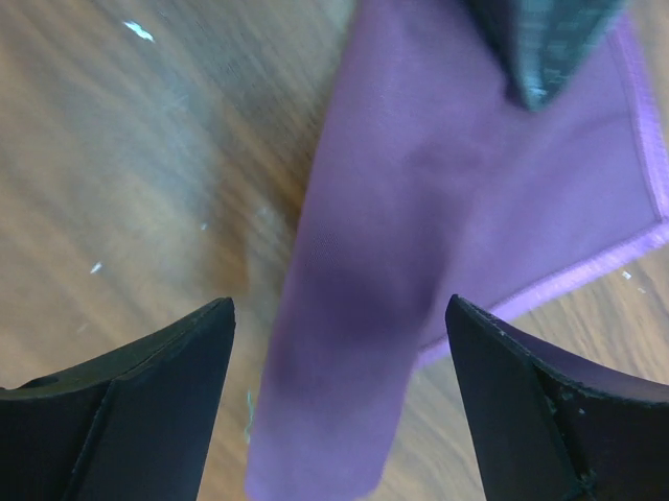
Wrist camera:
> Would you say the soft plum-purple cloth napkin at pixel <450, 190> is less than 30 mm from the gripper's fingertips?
No.
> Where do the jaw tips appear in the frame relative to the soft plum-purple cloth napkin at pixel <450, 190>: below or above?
Below.
